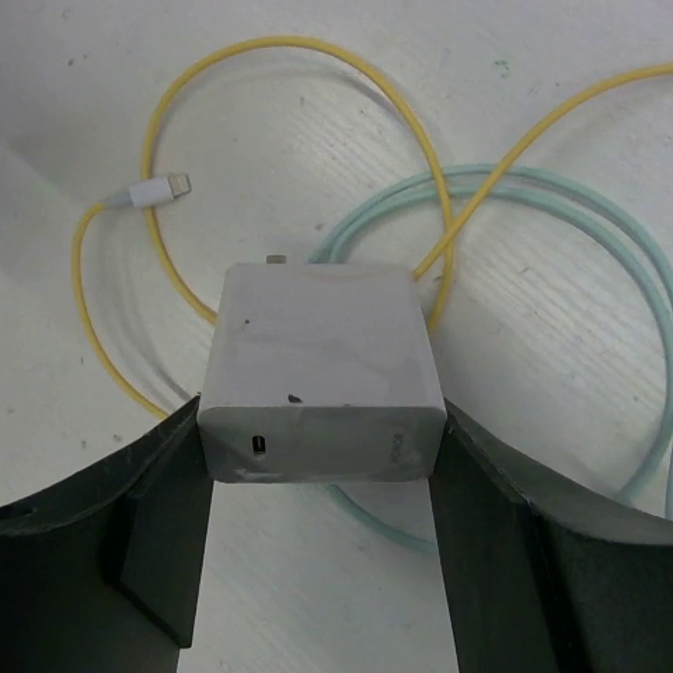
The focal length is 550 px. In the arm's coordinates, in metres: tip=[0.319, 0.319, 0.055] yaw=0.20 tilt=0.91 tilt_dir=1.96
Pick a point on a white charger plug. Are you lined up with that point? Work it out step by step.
White charger plug: at (321, 391)
Where the gripper would land if lowered straight down: (322, 411)
Error right in the picture ≈ 0.006 m
Error up in the picture ≈ 0.007 m
Picture right, in the arm's axes = (cos(yaw), sin(yaw)) = (cos(0.20), sin(0.20)) = (0.980, 0.199)
Picture up, in the arm's axes = (-sin(yaw), cos(yaw)) = (-0.199, 0.980)
Move = error right × picture right + error up × picture up = 0.006 × (0.980, 0.199) + 0.007 × (-0.199, 0.980) = (0.004, 0.008) m
Goal = tip + move = (0.319, 0.319) + (0.004, 0.008) = (0.323, 0.327) m
Distance to move = √(0.004² + 0.008²) = 0.009 m
Lined up (within 0.02 m)? 0.009 < 0.02, so yes
